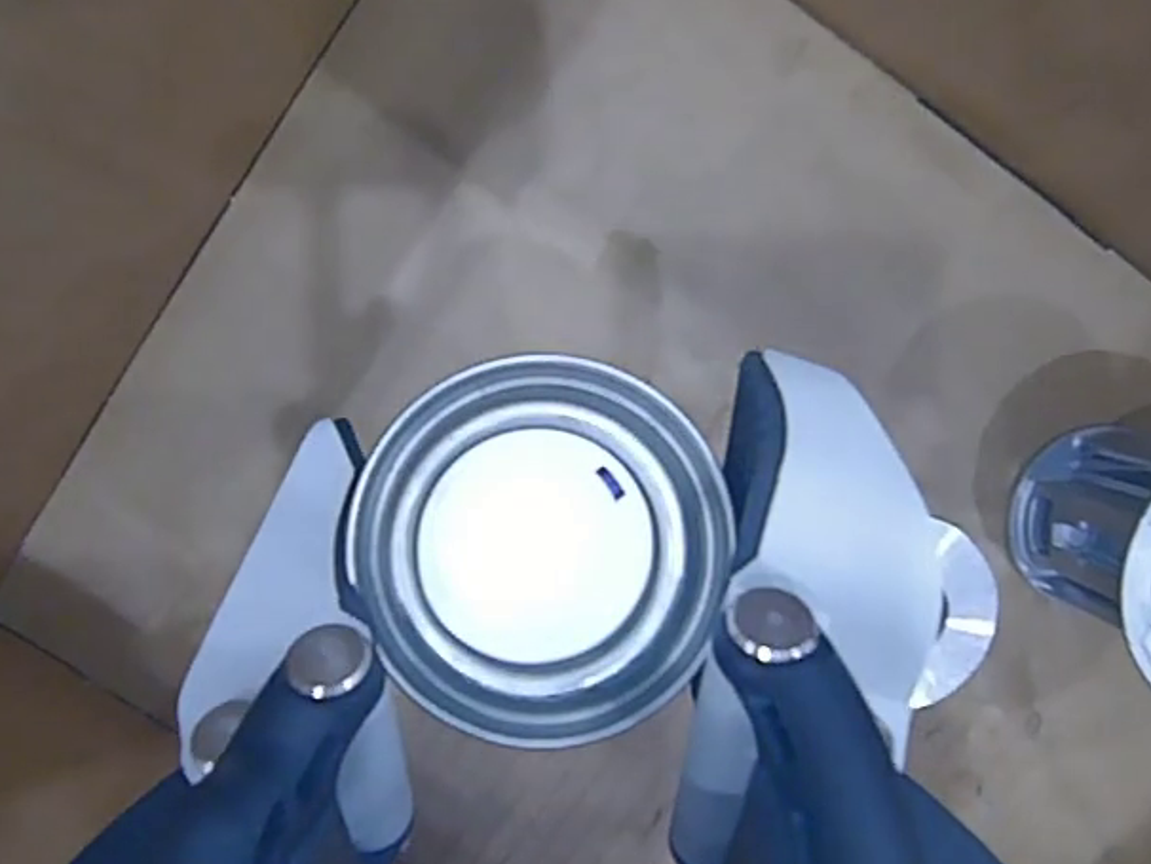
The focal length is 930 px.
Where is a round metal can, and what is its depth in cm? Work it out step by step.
Pixel: (540, 530)
Edge pixels: (482, 735), (591, 361)
Size in the image = √((591 - 482)² + (735 - 361)²) = 390 px
Physical size ≈ 4.2 cm
Depth = focal length × physical size / size in the image = 930 × 4.2 / 390 = 10.0 cm
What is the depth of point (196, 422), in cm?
21.2
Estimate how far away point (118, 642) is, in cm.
21.7
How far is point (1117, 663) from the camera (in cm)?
23.0
